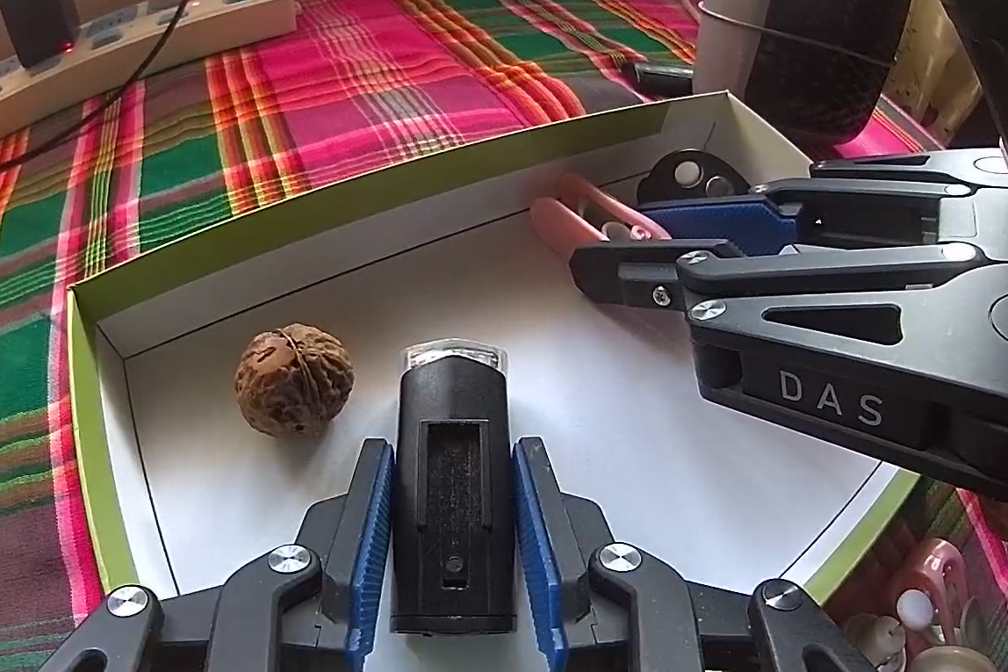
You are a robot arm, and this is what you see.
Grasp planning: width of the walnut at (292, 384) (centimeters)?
About 2.7 centimeters.
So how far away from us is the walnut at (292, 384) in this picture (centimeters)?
About 11.2 centimeters.
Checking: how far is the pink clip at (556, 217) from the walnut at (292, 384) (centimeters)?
Straight line: 9.6 centimeters.
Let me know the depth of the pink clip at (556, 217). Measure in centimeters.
Looks like 16.4 centimeters.
